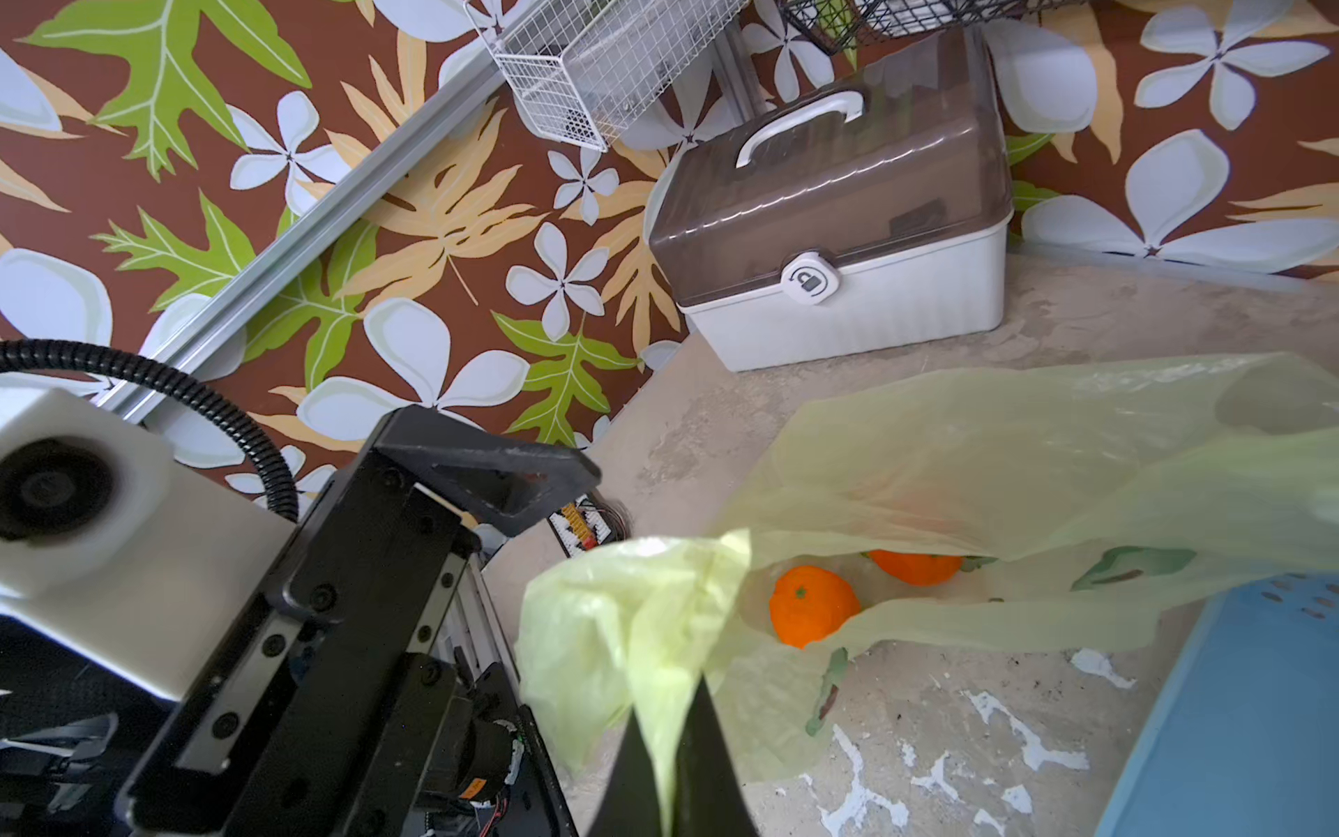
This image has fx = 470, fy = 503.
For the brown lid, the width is 17.7 cm.
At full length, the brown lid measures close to 30.5 cm.
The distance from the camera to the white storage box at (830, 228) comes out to 42.4 cm.
